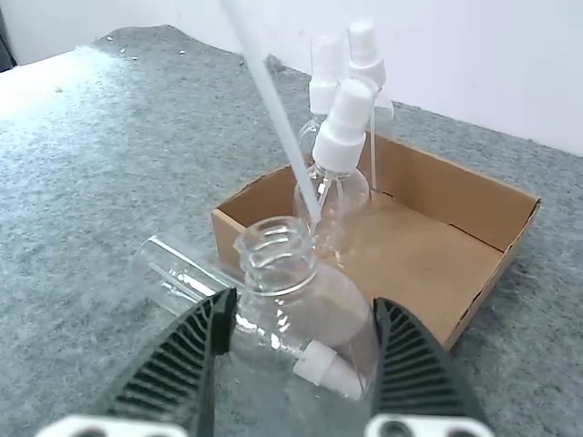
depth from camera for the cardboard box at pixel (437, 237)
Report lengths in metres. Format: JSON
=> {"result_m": 0.312}
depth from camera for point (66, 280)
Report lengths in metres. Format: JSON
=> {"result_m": 0.286}
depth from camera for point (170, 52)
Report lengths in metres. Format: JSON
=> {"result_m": 0.596}
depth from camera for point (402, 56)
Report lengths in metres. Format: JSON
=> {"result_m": 0.462}
